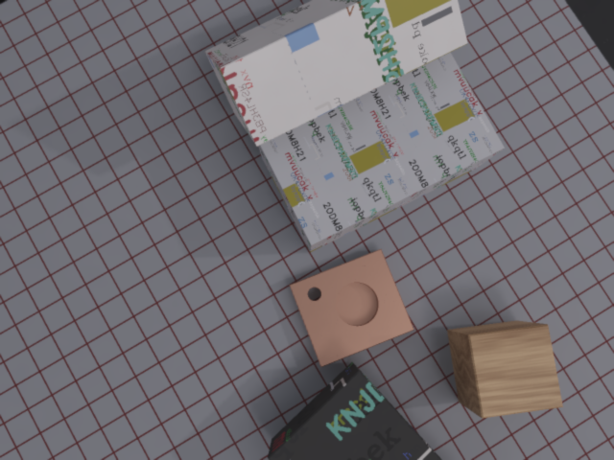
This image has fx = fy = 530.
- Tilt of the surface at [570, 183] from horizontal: 0 deg
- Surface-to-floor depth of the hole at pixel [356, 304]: 0.3 in
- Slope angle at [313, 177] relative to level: 0 deg
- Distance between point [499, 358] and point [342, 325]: 3.7 in
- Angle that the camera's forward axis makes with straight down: 7 deg
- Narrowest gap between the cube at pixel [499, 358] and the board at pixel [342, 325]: 0.9 in
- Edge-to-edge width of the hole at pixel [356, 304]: 1.1 in
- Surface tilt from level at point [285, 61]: 34 deg
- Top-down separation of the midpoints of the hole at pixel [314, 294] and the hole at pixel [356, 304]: 1.1 in
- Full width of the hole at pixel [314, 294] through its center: 0.3 in
